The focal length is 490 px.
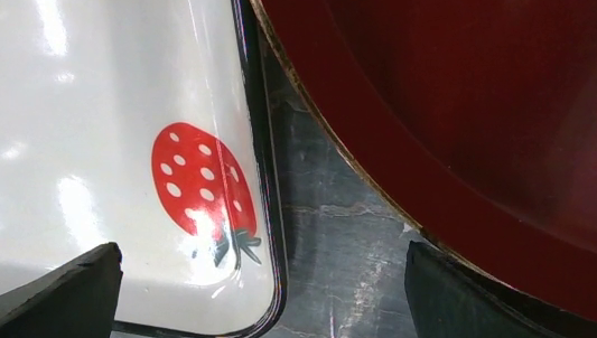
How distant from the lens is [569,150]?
145 millimetres

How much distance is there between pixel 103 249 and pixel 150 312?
0.091m

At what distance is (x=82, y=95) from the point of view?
0.171 m

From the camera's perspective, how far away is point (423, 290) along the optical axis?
0.434ft

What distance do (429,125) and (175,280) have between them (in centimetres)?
12.8

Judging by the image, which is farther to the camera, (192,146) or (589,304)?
(192,146)

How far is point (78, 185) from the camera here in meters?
0.194

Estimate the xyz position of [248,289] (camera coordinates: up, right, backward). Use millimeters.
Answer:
(-49, -21, -193)

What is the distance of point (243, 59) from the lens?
13.9 centimetres

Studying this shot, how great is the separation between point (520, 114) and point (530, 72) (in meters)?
0.012

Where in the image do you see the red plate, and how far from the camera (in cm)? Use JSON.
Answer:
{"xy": [523, 95], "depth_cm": 13.9}

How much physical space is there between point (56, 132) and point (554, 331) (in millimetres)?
174

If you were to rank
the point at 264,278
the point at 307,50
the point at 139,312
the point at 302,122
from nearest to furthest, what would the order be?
1. the point at 307,50
2. the point at 302,122
3. the point at 264,278
4. the point at 139,312

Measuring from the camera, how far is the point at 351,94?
0.140 m

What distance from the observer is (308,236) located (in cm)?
18.4

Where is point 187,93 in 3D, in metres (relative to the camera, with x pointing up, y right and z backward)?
(0.025, -0.037, -0.160)

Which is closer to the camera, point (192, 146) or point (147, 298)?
point (192, 146)

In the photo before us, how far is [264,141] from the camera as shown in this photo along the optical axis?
0.151m
